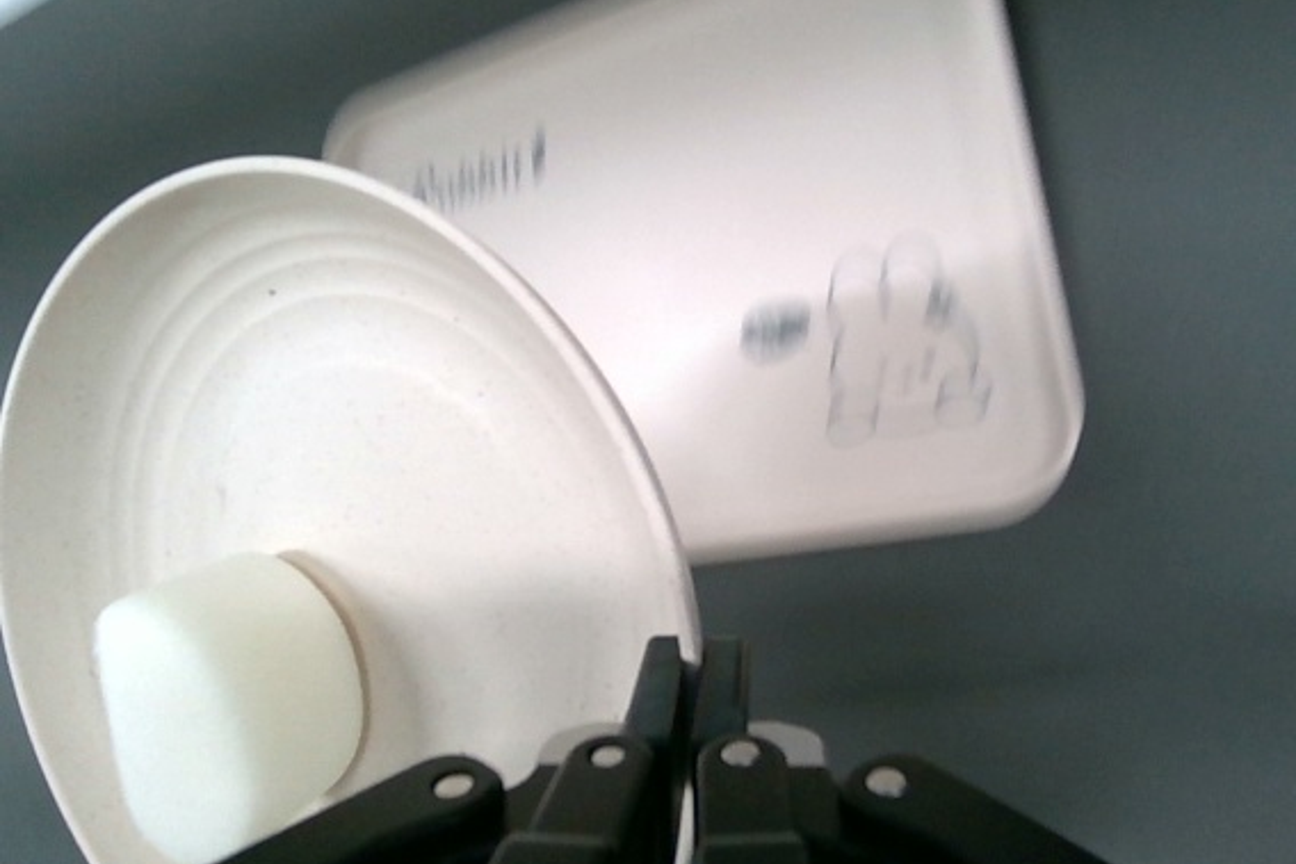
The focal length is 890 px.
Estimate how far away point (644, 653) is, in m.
0.157
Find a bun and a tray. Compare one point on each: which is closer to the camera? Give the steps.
Bun: pixel (229, 701), depth ~ 17.4 cm
Tray: pixel (754, 254), depth ~ 33.9 cm
Compare the depths: 17.4 < 33.9
Closer to the camera: bun
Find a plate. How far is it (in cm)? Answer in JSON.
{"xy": [480, 457], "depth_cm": 17.5}
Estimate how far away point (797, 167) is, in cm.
33.1
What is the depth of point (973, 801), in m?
0.108
